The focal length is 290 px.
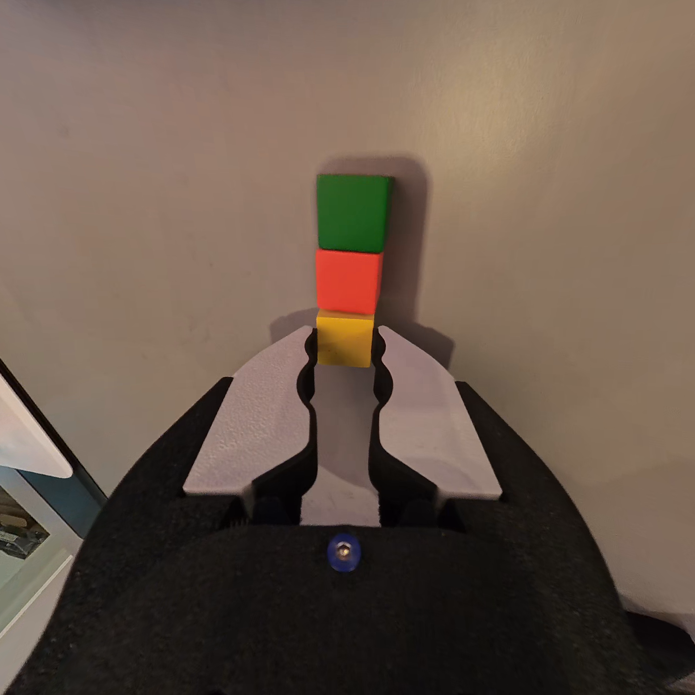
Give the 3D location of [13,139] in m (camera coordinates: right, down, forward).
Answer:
(-0.162, -0.101, 0.141)

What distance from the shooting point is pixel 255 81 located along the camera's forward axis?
0.11 metres

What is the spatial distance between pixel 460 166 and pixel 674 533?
260 mm

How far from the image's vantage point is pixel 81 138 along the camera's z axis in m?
0.13

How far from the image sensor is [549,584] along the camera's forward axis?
0.161 feet

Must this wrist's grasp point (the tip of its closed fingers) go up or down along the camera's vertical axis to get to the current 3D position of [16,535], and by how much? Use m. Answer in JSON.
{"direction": "down", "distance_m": 1.697}

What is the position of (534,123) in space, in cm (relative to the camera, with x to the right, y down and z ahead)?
(6.5, -7.9, 10.2)

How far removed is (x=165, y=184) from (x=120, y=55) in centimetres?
4.5

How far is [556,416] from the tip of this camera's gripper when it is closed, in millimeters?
125

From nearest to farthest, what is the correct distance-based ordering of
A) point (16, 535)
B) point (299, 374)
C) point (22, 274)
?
point (299, 374) → point (22, 274) → point (16, 535)

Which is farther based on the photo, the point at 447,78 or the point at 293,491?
the point at 447,78

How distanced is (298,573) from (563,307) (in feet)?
0.47

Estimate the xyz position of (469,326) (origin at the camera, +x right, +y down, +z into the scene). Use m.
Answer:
(0.060, -0.010, 0.144)

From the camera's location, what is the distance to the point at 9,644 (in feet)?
6.47

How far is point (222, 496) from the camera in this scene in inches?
2.41

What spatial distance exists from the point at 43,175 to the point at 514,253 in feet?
0.76

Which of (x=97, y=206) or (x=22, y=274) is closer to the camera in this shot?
(x=97, y=206)

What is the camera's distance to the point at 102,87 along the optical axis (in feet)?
0.40

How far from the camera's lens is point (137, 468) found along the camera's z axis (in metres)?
0.07

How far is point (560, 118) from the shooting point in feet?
0.33

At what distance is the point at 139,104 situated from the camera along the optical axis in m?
0.12

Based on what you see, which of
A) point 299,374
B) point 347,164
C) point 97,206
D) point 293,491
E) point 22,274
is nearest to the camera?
point 293,491

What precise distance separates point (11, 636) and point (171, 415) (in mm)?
3374

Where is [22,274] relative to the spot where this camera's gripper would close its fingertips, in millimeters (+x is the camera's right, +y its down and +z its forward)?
(-204, -38, 39)

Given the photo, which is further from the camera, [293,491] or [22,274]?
[22,274]

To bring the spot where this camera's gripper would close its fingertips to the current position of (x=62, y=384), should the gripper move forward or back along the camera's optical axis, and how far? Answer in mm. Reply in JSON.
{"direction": "forward", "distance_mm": 91}

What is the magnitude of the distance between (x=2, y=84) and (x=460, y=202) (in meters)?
0.21
